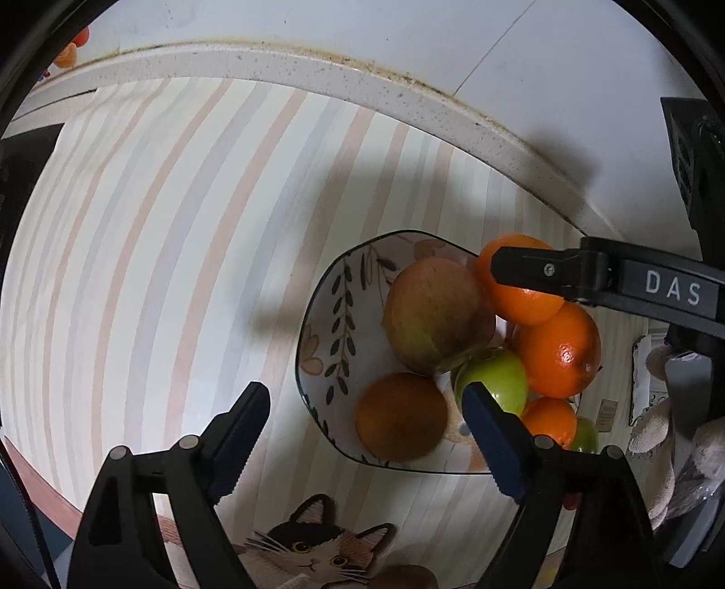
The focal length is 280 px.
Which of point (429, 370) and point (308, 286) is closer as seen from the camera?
point (429, 370)

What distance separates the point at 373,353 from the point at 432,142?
0.633 feet

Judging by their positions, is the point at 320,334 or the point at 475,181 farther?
the point at 475,181

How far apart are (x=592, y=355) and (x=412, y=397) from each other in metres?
0.135

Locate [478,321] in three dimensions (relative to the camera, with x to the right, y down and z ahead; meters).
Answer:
(0.058, 0.006, 0.132)

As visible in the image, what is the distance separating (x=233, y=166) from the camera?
0.172 meters

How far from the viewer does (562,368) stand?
0.149 m

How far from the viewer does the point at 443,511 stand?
191 millimetres

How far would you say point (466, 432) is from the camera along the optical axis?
0.623 feet

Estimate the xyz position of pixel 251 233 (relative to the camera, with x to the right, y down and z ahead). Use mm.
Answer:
(-77, -51, 173)

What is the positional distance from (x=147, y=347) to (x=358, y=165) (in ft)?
0.681

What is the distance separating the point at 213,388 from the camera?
6.24 inches

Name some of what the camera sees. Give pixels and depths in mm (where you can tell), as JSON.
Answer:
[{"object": "cat-print mat", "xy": [312, 552]}, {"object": "large reddish-green fruit", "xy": [437, 311], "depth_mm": 129}, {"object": "green apple", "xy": [496, 378], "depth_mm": 152}, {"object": "striped cloth", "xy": [158, 253], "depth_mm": 155}, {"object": "leaf-patterned plate", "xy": [326, 317], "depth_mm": 161}, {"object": "brown round fruit", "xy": [401, 414]}]

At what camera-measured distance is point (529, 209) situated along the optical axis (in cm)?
23.9

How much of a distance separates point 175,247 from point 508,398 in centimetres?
24.3

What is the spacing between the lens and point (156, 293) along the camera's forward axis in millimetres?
153

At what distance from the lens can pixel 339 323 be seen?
0.170 metres

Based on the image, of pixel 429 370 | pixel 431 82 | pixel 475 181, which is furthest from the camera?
pixel 475 181
